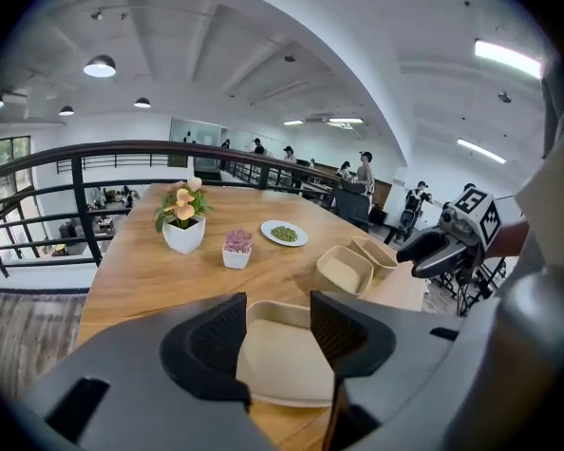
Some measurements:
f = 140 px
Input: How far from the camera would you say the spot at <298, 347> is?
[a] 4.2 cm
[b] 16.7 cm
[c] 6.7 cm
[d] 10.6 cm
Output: [b]
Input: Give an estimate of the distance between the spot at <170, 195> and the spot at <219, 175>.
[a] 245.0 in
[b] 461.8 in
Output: [a]
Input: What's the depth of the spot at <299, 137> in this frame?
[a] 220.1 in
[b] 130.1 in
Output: [a]
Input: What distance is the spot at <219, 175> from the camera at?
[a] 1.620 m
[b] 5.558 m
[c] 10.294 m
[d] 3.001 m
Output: [b]
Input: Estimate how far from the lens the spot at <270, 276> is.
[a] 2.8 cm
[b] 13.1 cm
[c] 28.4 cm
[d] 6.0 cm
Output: [c]
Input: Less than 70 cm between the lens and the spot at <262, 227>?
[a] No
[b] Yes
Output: [b]
